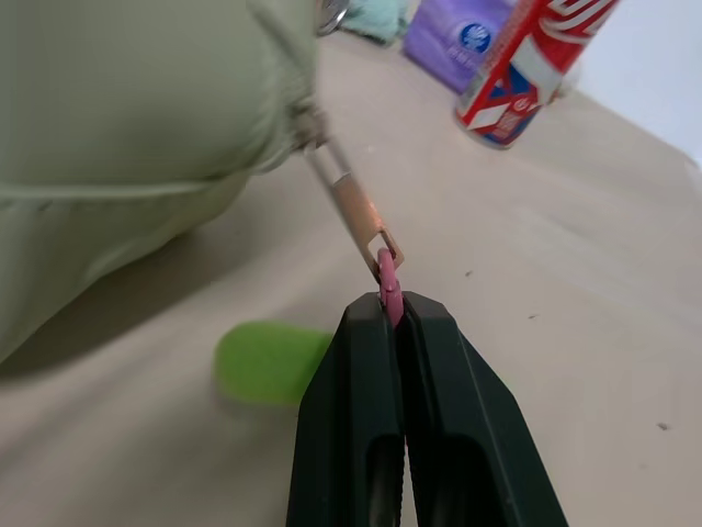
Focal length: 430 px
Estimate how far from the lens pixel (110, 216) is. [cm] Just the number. 9.7
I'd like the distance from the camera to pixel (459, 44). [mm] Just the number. 350
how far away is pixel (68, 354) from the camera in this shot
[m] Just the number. 0.127
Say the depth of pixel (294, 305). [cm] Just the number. 16.4
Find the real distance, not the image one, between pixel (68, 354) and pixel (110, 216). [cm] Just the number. 5.7
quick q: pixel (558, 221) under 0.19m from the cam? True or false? False.
